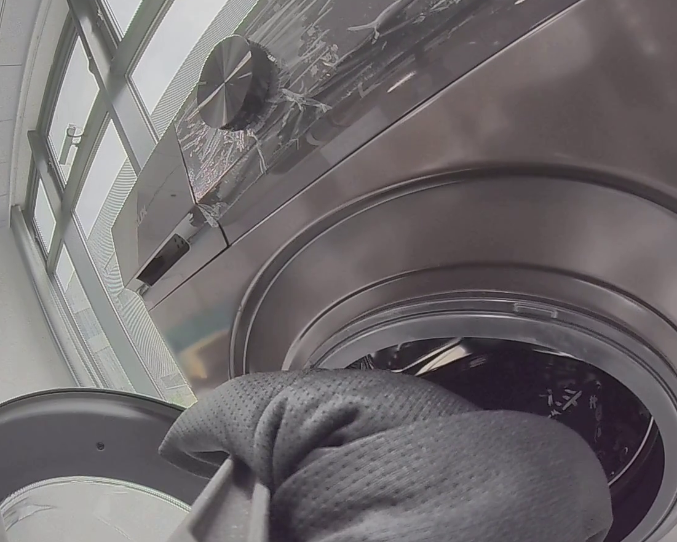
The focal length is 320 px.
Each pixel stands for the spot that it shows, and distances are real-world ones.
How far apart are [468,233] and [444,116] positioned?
0.196ft

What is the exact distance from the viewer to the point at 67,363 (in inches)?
94.39

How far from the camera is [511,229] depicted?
0.499 feet

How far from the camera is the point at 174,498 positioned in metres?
0.25

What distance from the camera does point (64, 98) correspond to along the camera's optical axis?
164.9 cm

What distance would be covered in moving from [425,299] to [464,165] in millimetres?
78

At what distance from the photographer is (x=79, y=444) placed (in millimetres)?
220

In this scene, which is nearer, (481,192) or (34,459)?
(481,192)

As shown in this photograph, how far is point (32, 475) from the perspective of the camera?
190 millimetres

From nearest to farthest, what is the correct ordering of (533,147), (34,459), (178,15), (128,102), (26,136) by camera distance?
(533,147)
(34,459)
(178,15)
(128,102)
(26,136)

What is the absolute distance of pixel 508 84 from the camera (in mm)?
120

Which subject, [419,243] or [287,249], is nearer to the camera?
[419,243]

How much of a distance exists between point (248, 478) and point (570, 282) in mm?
165

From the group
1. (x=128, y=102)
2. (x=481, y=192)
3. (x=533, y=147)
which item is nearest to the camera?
(x=533, y=147)

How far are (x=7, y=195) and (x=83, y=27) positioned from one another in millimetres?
2562

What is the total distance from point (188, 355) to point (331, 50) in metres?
0.34

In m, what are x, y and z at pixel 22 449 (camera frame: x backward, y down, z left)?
(-0.190, 0.180, 0.293)

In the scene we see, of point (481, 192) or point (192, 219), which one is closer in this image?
point (481, 192)

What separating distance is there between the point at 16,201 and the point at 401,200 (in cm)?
447.0

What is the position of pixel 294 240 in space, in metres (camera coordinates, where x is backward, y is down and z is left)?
(-0.207, -0.020, 0.028)

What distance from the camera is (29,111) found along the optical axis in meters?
1.74

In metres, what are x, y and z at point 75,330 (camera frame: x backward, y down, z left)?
(-2.468, 0.620, 2.542)

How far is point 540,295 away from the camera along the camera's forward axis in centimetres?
15.5
